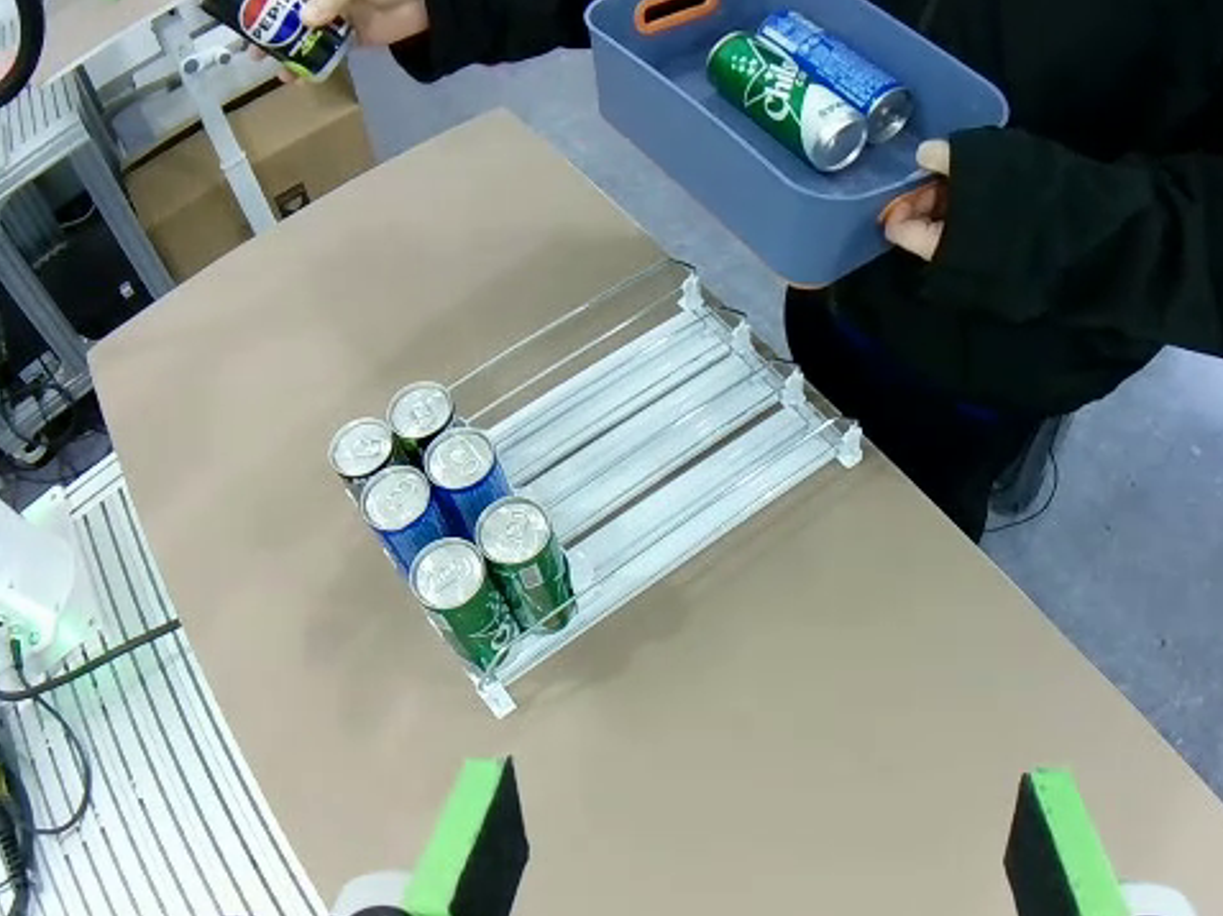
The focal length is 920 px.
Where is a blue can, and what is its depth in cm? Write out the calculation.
Pixel: (459, 461)
Edge pixels: (436, 494), (499, 466)
Size in the image = √((499 − 436)² + (494 − 466)²) = 69 px
True size ≈ 4.9 cm
Depth = focal length × true size / size in the image = 920 × 4.9 / 69 = 65.3 cm
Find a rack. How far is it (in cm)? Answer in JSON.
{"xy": [646, 418], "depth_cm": 81.0}
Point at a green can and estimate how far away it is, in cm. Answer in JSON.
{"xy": [756, 72], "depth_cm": 60.7}
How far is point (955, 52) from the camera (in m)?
0.598
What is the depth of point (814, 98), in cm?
58.2
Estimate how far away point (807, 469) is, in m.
0.788
